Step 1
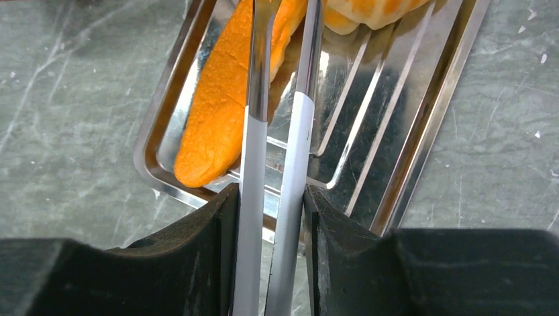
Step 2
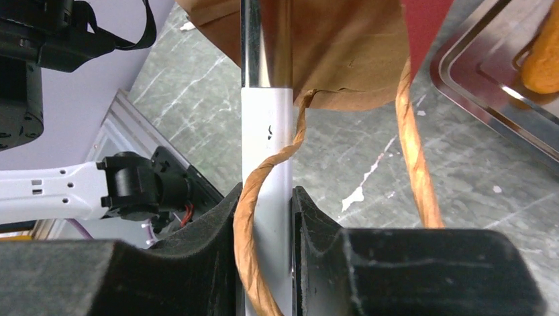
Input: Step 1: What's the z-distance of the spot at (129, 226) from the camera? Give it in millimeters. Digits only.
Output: 297
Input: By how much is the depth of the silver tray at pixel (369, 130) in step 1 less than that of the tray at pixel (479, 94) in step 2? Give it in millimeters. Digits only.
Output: 45
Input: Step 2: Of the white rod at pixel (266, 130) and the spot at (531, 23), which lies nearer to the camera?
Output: white rod at pixel (266, 130)
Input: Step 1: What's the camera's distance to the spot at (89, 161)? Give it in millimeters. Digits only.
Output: 307
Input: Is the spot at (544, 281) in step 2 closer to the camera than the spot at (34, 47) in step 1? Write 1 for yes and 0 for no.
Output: 1
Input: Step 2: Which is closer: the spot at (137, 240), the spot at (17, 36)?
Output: spot at (17, 36)
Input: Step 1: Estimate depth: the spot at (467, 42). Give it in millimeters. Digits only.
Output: 245
